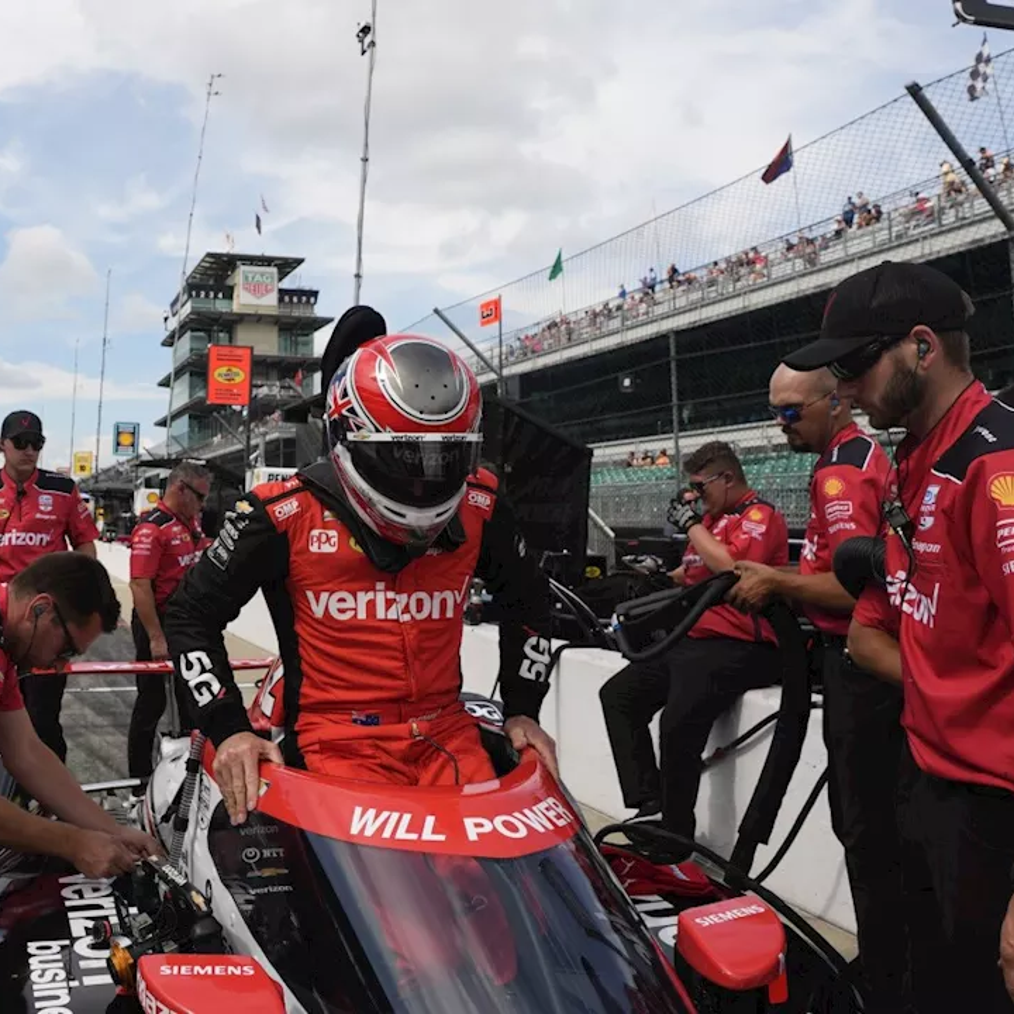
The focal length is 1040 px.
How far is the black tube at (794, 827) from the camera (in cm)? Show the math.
Endpoints: (828, 773), (757, 883)
True size ≈ 40.7 cm
Size in the image = √((828 − 757)² + (883 − 773)²) = 131 px
Distance from the camera = focal length × true size / size in the image = 1040 × 40.7 / 131 = 323.1 cm
